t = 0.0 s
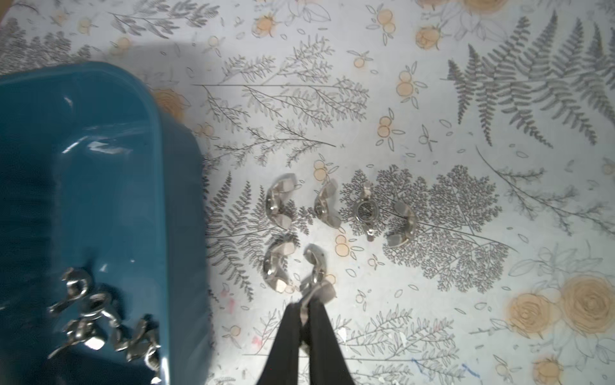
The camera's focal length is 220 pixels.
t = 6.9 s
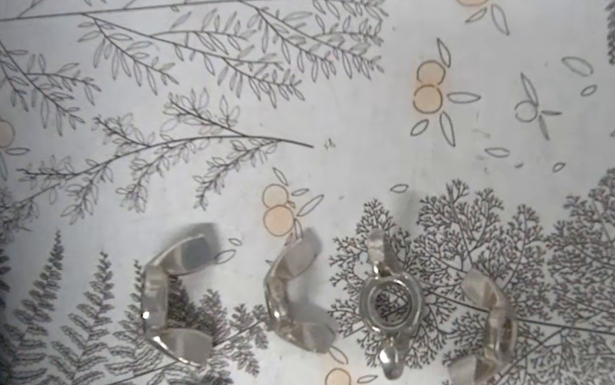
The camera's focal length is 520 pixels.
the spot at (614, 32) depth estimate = 15.3 cm
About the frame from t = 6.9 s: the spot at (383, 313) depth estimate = 15.8 cm
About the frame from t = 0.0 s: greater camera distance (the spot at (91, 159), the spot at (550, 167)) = the spot at (91, 159)
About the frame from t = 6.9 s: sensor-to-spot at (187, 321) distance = 17.7 cm
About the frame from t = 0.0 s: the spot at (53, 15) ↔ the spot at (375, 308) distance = 39.4 cm
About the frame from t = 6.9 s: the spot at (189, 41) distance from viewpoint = 19.4 cm
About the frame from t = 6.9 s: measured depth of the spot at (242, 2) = 19.1 cm
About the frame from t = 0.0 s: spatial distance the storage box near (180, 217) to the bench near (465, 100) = 22.6 cm
